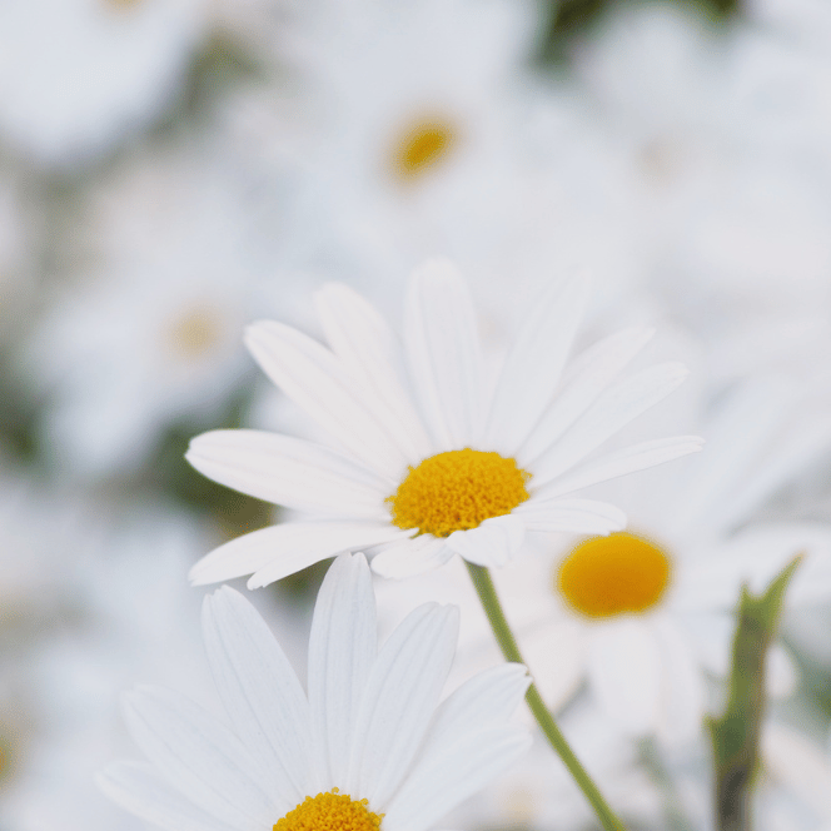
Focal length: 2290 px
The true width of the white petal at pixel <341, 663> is 0.6 cm.
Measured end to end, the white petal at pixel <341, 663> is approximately 2.1 cm.
